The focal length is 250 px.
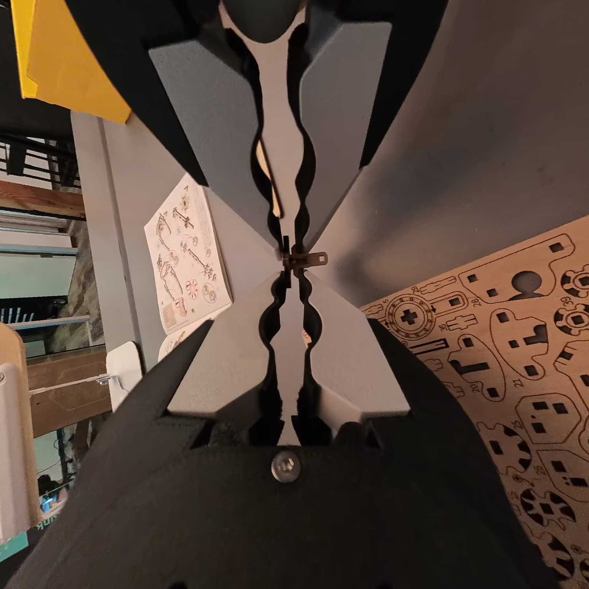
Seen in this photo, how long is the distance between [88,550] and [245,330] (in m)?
0.060

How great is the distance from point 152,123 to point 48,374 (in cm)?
272.6

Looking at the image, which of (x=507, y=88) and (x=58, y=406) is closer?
(x=507, y=88)

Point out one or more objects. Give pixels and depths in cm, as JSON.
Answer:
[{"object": "wooden sheet", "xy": [510, 366], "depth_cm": 11.0}, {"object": "booklet", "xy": [187, 255], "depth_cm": 27.4}, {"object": "table", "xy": [462, 159], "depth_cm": 11.8}]

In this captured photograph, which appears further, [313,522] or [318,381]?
[318,381]

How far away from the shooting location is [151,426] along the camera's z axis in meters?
0.061

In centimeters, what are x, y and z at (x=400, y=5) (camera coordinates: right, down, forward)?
(2.7, -7.4, 6.3)

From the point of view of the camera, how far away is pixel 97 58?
6.4 cm

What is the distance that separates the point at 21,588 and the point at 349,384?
0.231 ft

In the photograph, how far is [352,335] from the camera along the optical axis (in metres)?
0.087

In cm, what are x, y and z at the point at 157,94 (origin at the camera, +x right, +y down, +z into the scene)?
(-4.0, -5.8, 7.2)

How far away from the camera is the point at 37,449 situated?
3286 mm

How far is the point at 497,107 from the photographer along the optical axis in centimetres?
10.9

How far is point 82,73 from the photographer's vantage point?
11.13 inches

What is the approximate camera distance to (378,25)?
6.6cm

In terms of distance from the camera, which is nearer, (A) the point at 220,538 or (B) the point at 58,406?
(A) the point at 220,538

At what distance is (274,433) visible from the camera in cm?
20.1

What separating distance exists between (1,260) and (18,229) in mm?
464
